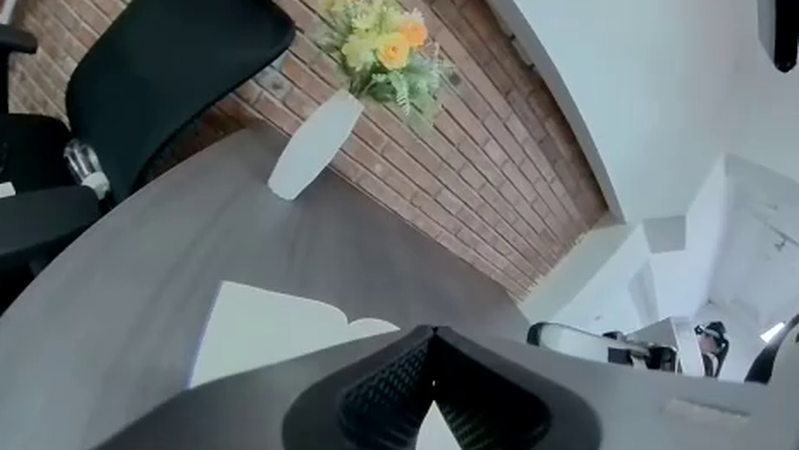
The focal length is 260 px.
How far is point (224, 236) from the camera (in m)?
0.261
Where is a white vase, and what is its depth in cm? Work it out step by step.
Pixel: (318, 139)
Endpoints: (296, 131), (333, 159)
Size in the image = sqrt((333 - 296)^2 + (159 - 131)^2) = 46 px
True size: about 8.0 cm
Depth = focal length * true size / size in the image = 260 * 8.0 / 46 = 45.2 cm
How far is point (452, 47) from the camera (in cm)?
68.6
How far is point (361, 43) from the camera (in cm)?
29.0
